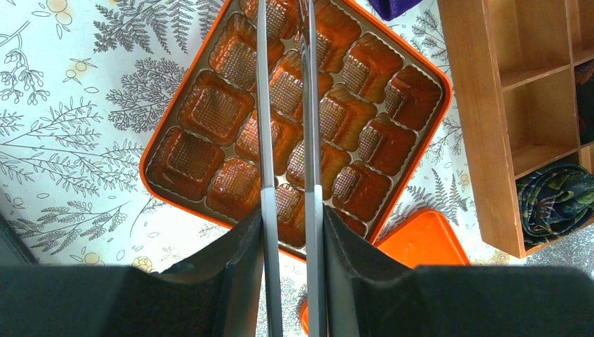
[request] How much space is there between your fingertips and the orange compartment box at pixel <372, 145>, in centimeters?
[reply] 15.2 centimeters
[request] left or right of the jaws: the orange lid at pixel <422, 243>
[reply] right
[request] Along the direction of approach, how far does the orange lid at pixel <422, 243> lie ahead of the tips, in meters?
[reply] 0.067 meters
